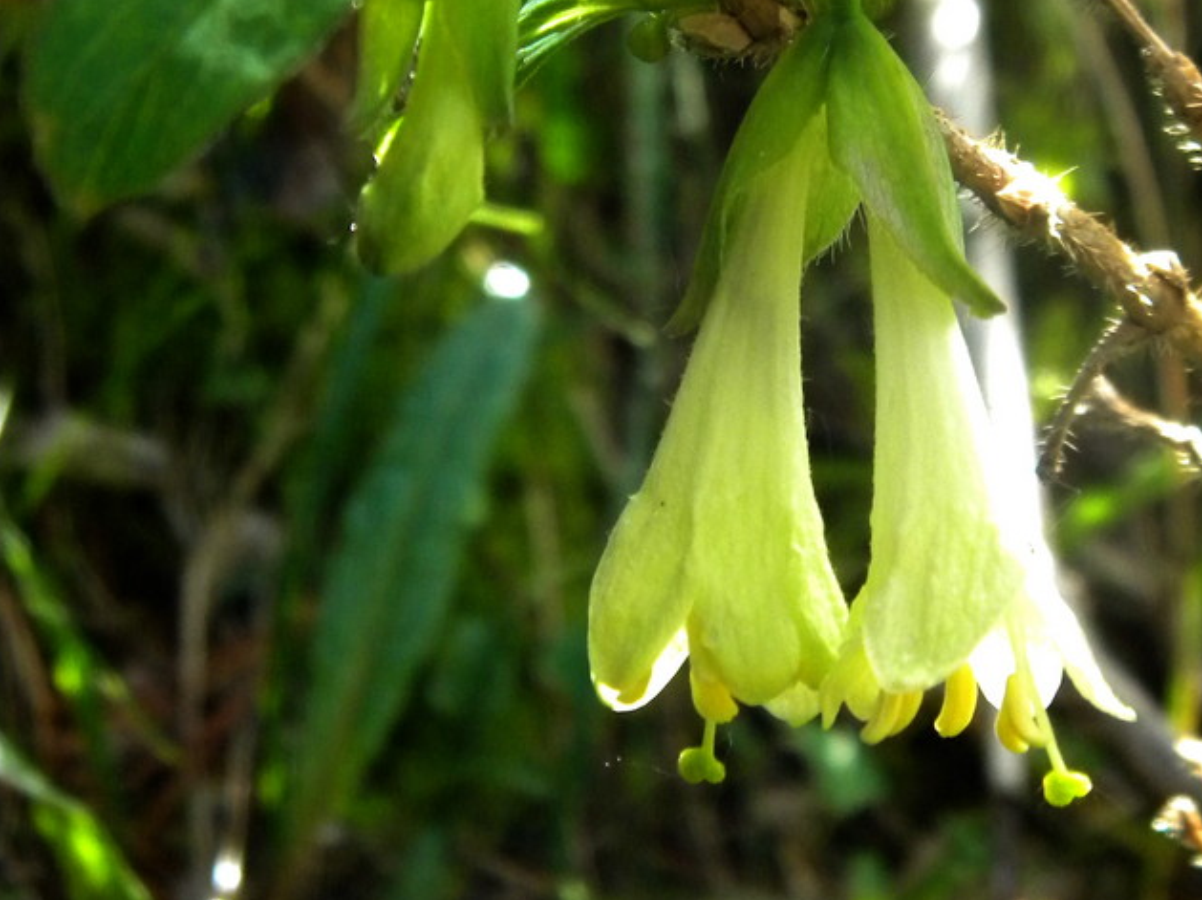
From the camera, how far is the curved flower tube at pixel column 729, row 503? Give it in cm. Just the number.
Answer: 12.9
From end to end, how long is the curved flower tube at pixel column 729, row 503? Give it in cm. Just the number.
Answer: 2.8
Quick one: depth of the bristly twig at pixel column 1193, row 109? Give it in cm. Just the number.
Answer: 14.4
